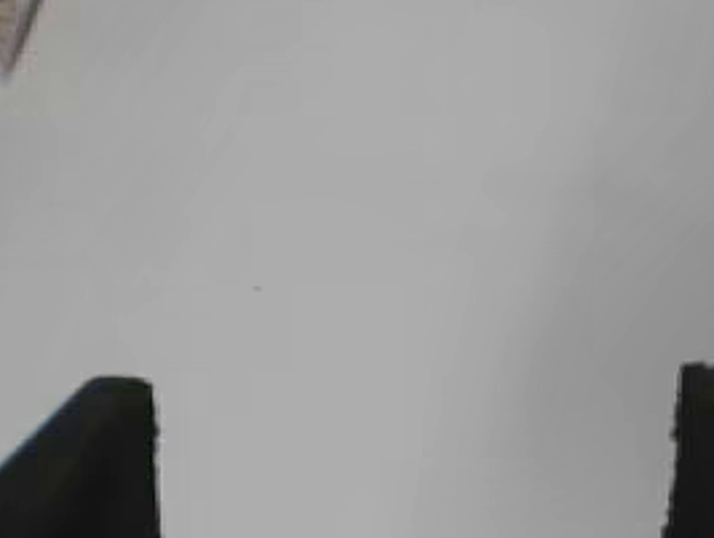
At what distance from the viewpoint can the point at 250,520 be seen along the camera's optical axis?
1.243 feet

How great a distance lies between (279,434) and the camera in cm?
38.3

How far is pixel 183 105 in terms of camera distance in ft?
1.343

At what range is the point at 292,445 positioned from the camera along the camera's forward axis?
1.250 ft

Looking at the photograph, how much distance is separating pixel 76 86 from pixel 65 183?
0.032m

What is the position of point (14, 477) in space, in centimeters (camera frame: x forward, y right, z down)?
(9.9, -2.5, 1.5)

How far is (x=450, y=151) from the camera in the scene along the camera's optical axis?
392mm

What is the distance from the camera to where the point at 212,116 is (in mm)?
407

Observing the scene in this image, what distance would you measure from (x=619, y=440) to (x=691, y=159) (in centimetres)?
8.5

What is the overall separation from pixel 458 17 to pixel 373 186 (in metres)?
0.060

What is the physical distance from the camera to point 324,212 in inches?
15.53

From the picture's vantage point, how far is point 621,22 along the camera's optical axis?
392mm

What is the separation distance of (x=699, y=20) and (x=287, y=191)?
13.5 cm

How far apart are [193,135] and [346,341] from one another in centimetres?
8.1

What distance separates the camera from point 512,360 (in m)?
0.376

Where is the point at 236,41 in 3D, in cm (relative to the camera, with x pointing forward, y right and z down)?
(41.1, -3.8, -7.1)

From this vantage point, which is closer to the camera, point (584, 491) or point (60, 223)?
point (584, 491)

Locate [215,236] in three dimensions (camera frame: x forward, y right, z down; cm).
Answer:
(39.9, -4.3, -1.0)

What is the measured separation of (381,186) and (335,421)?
71 millimetres
